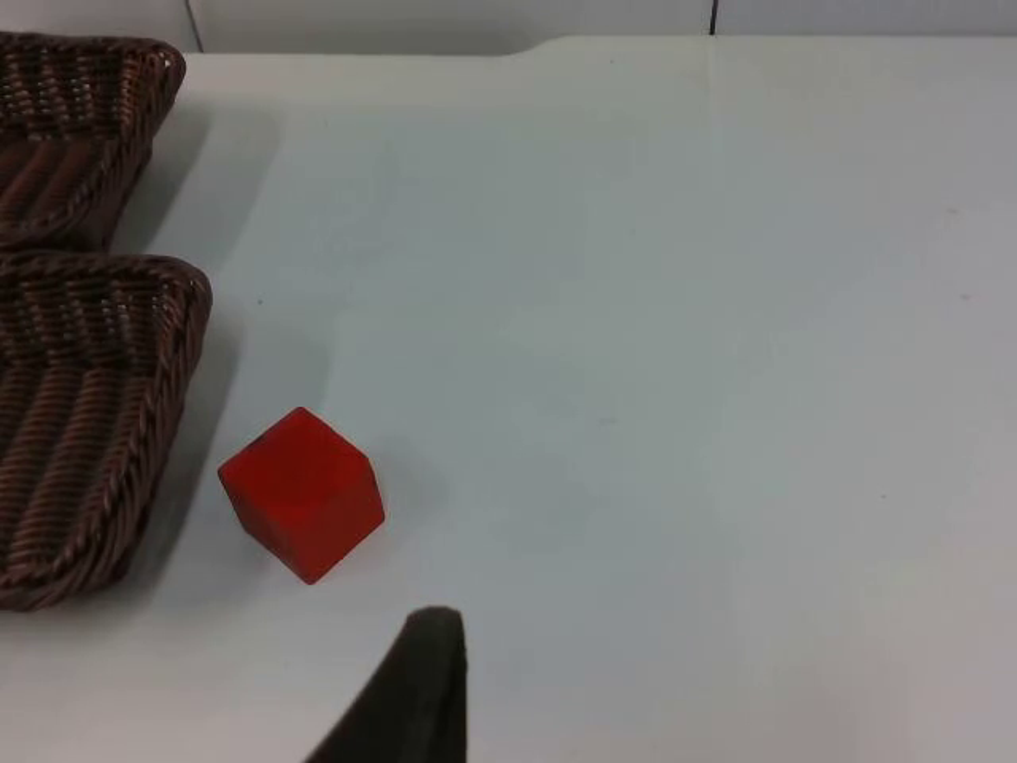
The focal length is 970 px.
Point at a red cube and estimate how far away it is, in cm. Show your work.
Pixel: (302, 488)
Opposite edges: (258, 438), (353, 547)
Span in the image = sqrt((353 - 258)^2 + (547 - 438)^2) = 145 px
True span ≈ 6.6 cm
Depth = focal length * true span / span in the image = 970 * 6.6 / 145 = 44.2 cm
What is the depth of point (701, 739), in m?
0.386
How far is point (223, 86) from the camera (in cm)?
70.8
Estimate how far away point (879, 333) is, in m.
0.523
